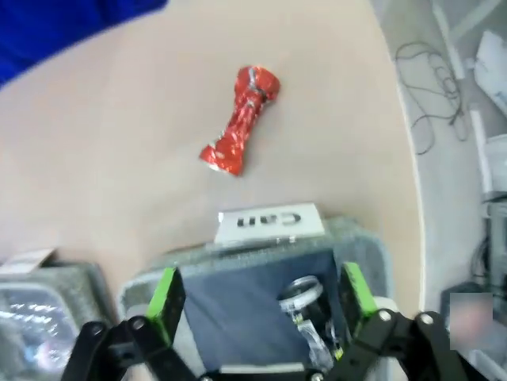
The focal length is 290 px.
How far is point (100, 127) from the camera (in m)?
0.359
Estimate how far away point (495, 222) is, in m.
1.023
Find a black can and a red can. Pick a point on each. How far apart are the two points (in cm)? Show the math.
Black can: pixel (305, 305), depth ≈ 28.9 cm
Red can: pixel (240, 132), depth ≈ 29.8 cm
Gap across the image ≈ 19.7 cm
Depth gap = 29.8 - 28.9 = 0.9 cm
Total distance = √(gap across the image² + depth gap²) = √(19.7² + 0.9²) = 19.7 cm
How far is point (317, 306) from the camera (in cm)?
29.1
